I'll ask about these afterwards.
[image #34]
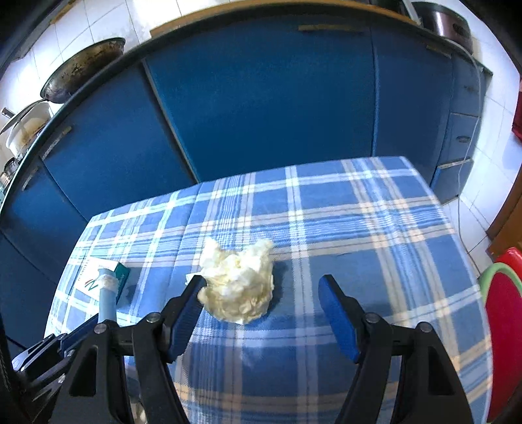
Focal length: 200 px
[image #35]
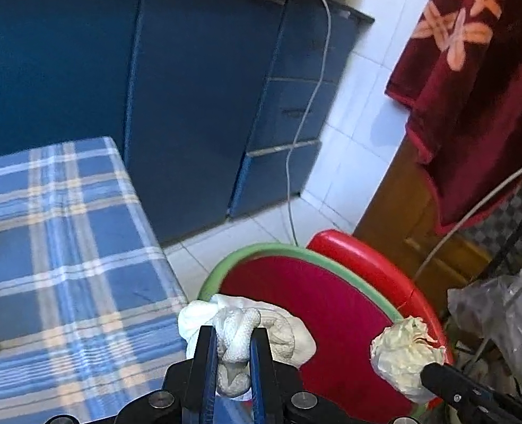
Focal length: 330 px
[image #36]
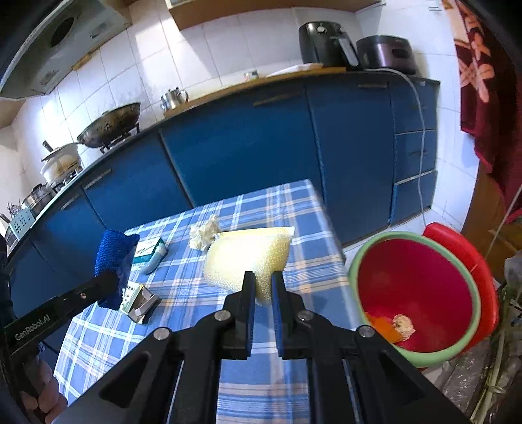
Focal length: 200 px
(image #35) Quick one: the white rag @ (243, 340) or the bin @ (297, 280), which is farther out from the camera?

The bin.

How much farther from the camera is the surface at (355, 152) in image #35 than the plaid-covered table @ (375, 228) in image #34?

100.8 cm.

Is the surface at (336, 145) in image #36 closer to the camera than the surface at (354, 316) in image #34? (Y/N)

N.

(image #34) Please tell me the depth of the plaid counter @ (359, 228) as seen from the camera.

15.5 cm.

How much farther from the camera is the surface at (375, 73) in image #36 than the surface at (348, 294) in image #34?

35.7 cm.

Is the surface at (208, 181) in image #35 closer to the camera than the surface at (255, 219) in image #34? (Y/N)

N.

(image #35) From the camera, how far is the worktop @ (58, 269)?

19.5 cm.

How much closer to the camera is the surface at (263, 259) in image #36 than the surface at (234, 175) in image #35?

84.9 cm.

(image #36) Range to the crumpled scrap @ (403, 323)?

34.4 cm.

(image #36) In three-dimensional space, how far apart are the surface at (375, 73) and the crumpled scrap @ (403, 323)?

81.1 cm.

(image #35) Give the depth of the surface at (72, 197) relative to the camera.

25.2 cm.

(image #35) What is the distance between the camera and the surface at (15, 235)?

20.4 cm.

